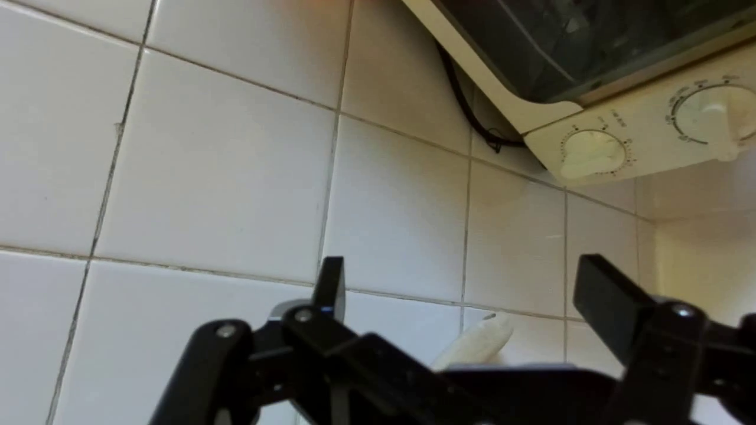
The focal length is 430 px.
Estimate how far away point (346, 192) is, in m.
0.267
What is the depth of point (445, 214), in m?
0.306
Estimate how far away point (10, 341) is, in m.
0.178
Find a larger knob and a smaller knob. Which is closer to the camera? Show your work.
Larger knob: pixel (714, 115), depth ≈ 22.7 cm
Smaller knob: pixel (592, 153), depth ≈ 29.4 cm
Compare the depths: 22.7 < 29.4
Closer to the camera: larger knob
